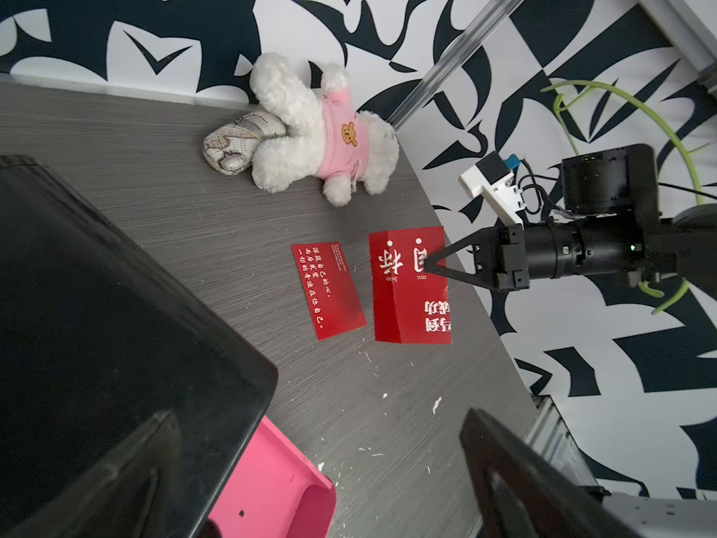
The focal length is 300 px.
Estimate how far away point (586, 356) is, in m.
0.62
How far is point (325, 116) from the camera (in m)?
0.50
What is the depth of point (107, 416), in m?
0.14
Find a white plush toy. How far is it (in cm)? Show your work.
Pixel: (339, 144)
Edge pixels: (314, 175), (333, 64)
Apparent size = √((333 − 314)² + (175 − 64)²) = 113 px
Real size ≈ 18.7 cm
Distance = focal length × real size / apparent size = 300 × 18.7 / 113 = 49.6 cm
